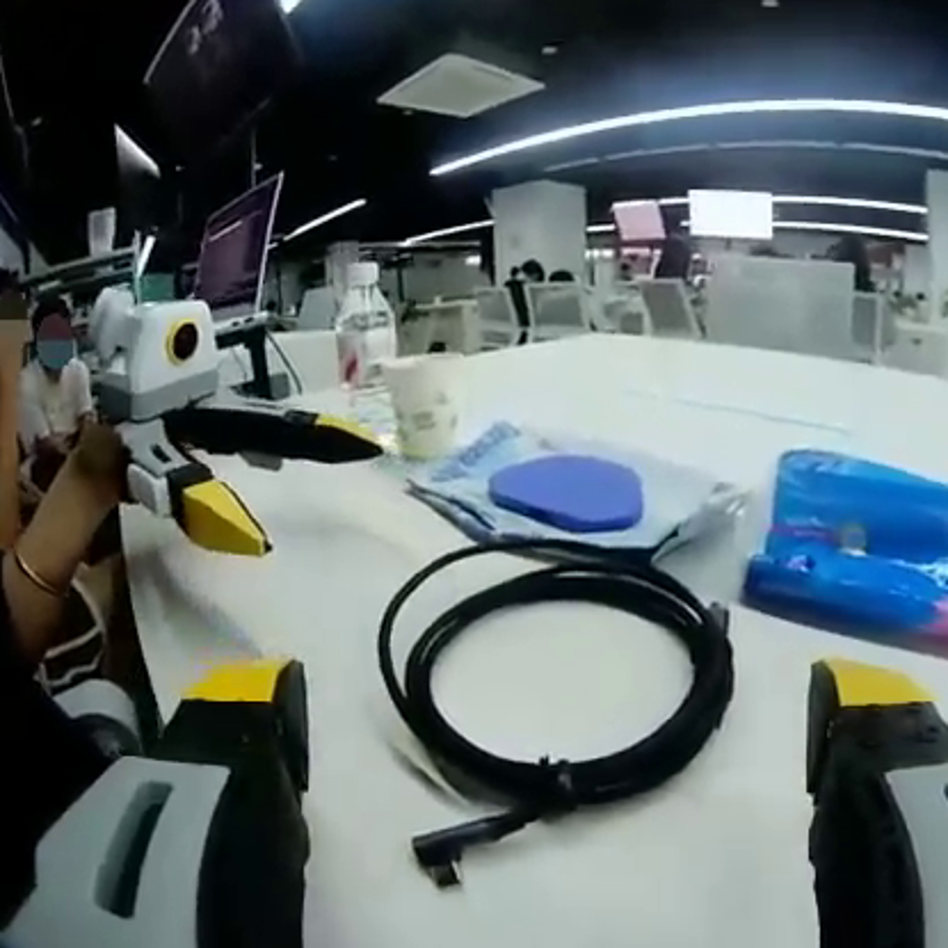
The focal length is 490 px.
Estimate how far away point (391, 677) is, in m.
0.150
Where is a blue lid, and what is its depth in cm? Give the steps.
Location: (574, 492)
Opposite edges: (489, 493), (640, 493)
Apparent size = 640 − 489 = 151 px
Actual size ≈ 9.7 cm
Depth = focal length × actual size / apparent size = 490 × 9.7 / 151 = 31.5 cm
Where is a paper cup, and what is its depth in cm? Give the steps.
Location: (421, 382)
Opposite edges: (394, 406), (458, 406)
Apparent size = 458 − 394 = 64 px
Actual size ≈ 5.4 cm
Depth = focal length × actual size / apparent size = 490 × 5.4 / 64 = 41.3 cm
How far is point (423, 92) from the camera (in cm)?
280.7
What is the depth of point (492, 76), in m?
2.689
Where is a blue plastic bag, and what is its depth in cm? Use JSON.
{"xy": [882, 549], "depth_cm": 19.4}
